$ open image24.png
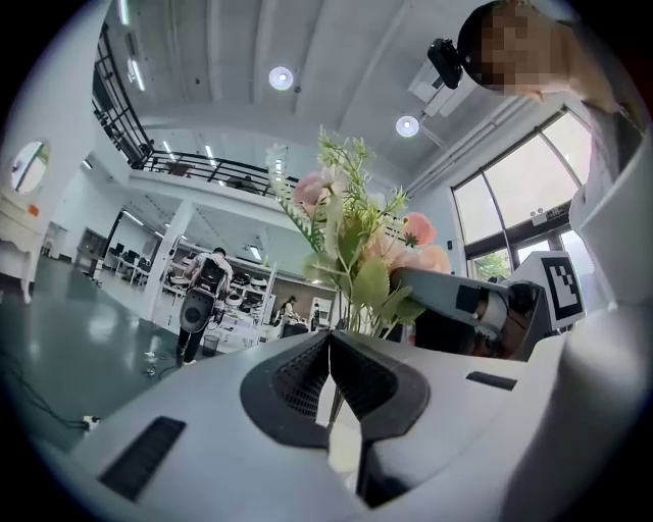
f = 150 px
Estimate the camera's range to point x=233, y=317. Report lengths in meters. About 2.88 metres.
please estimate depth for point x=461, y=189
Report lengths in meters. About 3.08 metres.
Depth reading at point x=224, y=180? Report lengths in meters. About 2.90 metres.
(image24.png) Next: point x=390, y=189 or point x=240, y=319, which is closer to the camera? Point x=240, y=319.
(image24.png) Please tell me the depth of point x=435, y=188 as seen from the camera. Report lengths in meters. About 3.59 metres.
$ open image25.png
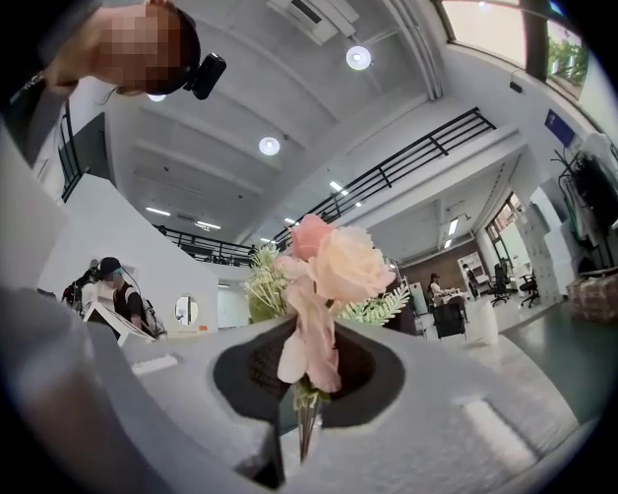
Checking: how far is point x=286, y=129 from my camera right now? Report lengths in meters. About 4.13 metres.
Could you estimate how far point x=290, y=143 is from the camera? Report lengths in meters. About 4.71 metres.
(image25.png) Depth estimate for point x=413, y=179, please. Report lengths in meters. About 2.16 metres.
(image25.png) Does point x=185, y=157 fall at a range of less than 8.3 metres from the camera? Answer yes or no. Yes.
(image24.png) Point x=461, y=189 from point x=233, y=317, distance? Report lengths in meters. About 6.31 metres.
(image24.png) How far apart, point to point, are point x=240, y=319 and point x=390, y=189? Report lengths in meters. About 5.42 metres.
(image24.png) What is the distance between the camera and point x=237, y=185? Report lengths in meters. About 3.14 metres.
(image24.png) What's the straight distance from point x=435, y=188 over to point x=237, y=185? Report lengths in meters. About 5.15 metres.
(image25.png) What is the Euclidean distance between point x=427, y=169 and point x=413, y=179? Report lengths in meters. About 0.31 metres.
